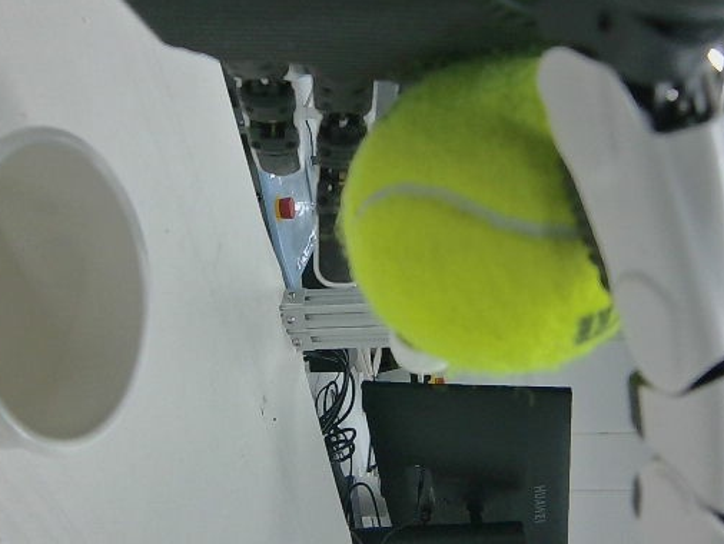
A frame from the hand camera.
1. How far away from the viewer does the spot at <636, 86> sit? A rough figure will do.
~75 mm
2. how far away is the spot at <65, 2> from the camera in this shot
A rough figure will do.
~350 mm
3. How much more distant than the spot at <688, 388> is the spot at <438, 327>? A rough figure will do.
~25 mm
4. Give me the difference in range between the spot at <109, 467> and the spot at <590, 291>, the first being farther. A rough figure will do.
~274 mm
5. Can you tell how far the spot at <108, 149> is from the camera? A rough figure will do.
~388 mm
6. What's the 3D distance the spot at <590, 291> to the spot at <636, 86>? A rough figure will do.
~38 mm
